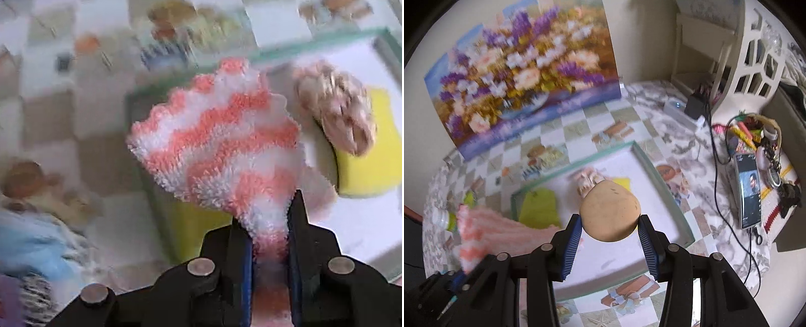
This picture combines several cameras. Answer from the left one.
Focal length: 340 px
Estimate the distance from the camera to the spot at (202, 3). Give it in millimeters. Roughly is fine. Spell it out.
Three hundred sixty-seven millimetres
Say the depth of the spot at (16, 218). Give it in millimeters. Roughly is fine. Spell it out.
Two hundred seventy-four millimetres
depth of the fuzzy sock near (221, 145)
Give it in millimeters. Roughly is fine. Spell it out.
One hundred twelve millimetres
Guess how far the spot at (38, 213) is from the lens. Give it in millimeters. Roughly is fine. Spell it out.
Two hundred ninety-seven millimetres
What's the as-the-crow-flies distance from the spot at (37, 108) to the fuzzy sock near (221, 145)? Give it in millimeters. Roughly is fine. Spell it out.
Two hundred eighty-nine millimetres
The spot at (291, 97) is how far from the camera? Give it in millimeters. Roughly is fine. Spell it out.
Three hundred twenty-one millimetres
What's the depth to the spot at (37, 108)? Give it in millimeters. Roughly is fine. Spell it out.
Three hundred thirty-two millimetres
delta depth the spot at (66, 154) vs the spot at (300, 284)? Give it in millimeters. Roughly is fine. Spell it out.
Two hundred thirty-nine millimetres
